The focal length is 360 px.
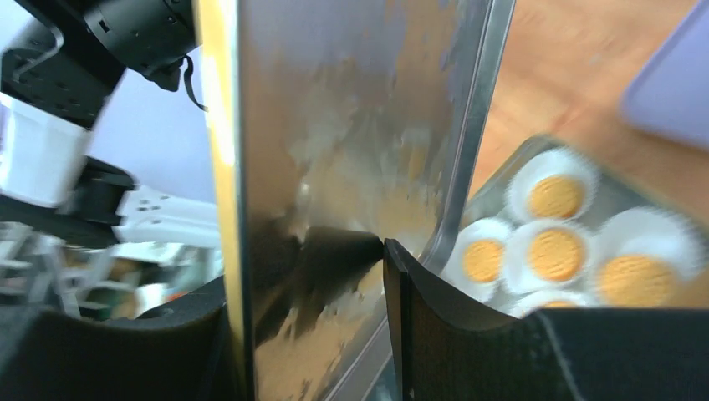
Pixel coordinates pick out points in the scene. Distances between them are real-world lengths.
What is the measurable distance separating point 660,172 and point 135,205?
0.549 meters

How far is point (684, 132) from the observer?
30.5 centimetres

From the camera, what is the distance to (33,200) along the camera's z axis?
375mm

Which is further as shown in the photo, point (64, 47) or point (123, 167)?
point (123, 167)

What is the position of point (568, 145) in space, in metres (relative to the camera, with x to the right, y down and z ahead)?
(0.219, -0.053, 0.360)

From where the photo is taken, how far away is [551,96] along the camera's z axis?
42.3 cm

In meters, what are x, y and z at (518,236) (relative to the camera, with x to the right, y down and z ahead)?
(0.173, 0.040, 0.371)

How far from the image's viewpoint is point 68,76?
0.227 metres

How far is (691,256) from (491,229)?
0.543 feet

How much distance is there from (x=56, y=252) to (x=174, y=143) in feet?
0.871

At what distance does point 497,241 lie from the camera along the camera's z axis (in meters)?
0.387

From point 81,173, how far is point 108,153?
0.294m

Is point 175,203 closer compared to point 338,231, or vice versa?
point 338,231

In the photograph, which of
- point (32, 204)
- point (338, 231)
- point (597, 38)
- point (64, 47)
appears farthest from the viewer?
point (597, 38)

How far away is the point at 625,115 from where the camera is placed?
1.145 feet

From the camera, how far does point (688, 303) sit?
257 millimetres

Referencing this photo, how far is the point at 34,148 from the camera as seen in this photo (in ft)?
1.026
